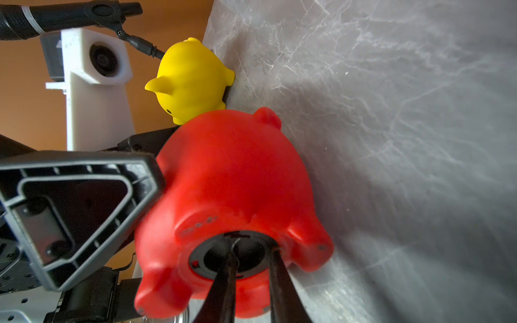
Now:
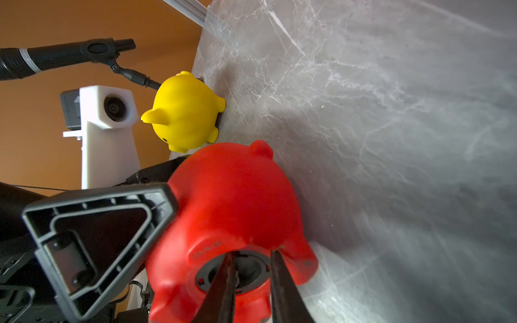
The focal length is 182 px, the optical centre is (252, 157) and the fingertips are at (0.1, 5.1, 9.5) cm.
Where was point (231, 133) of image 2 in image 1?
[239, 107]
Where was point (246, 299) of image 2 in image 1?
[248, 285]
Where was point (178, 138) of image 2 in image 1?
[182, 108]
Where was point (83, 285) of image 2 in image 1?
[58, 256]
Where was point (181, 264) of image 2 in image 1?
[171, 244]
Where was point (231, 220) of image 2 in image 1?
[227, 193]
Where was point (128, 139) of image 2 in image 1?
[120, 99]
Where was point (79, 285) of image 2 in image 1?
[54, 257]
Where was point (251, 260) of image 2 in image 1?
[253, 241]
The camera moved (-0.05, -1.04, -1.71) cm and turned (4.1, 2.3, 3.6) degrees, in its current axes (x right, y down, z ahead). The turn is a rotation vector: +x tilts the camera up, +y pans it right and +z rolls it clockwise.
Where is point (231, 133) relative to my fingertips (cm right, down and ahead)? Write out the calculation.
Same point in image 1: (239, 107)
Lens distortion: small, but non-square pixels can throw off triangulation
Depth by eye ≈ 27.4 cm
Right of the camera = (x − centre x) × depth ÷ focal length = (231 − 252) × 27.4 ÷ 182 = -3.2 cm
Down from the camera = (y − centre y) × depth ÷ focal length = (133 − 157) × 27.4 ÷ 182 = -3.6 cm
From the fingertips = (right, down, depth) − fingertips = (-3.2, -3.6, 27.4) − (0.1, 5.1, 9.5) = (-3.3, -8.7, 17.9) cm
Would closing now pinch that exact spot? no
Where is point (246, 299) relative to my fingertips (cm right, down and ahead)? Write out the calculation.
Same point in image 1: (248, 285)
Lens distortion: small
Corrected for the turn = (248, 285) rotated by (-4.1, -2.3, -3.6) degrees = (249, 306)
Parallax in y = 306 − 299 = 7 px, too small to triangulate
Depth by eye ≈ 11.1 cm
Right of the camera ≈ -0.4 cm
Down from the camera ≈ 8.1 cm
From the fingertips = (right, down, depth) − fingertips = (-0.4, 8.1, 11.1) − (0.1, 5.1, 9.5) = (-0.5, 3.0, 1.6) cm
Would closing now pinch that exact spot? no
